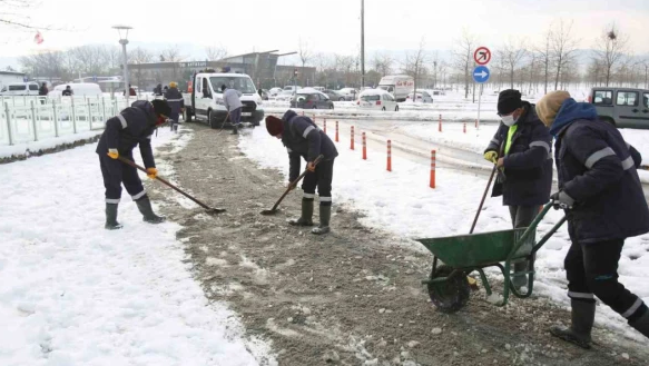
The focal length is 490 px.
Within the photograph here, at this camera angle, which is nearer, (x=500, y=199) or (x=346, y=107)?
(x=500, y=199)

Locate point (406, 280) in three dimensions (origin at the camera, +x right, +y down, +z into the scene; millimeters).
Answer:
(822, 974, 4832)

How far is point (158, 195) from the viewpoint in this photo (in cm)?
873

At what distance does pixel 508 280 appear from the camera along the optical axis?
365 centimetres

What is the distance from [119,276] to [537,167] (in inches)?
164

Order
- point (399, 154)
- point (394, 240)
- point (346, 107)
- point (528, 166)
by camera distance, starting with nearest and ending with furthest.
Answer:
point (528, 166)
point (394, 240)
point (399, 154)
point (346, 107)

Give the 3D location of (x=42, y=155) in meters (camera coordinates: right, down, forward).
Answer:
(-7.16, -0.72, 12.65)

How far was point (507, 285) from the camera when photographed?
3659mm

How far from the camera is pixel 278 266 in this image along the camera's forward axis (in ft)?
17.4

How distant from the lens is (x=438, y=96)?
195 feet

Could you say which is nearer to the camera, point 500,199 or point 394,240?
point 394,240

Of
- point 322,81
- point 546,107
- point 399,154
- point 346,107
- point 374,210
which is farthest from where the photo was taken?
point 322,81

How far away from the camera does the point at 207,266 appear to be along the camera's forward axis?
5.31 meters

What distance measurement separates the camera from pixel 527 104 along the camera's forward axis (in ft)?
13.8

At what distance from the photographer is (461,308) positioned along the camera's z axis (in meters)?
4.13

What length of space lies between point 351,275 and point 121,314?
7.06 feet

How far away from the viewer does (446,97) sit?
5885 cm

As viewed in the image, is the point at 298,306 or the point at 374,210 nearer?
the point at 298,306

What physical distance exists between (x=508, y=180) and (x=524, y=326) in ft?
4.21

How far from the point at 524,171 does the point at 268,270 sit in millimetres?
2740

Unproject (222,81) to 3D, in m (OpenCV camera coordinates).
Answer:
(-4.00, -3.97, 19.09)

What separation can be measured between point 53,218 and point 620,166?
6.93 metres

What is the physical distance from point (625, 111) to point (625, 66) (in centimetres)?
3854
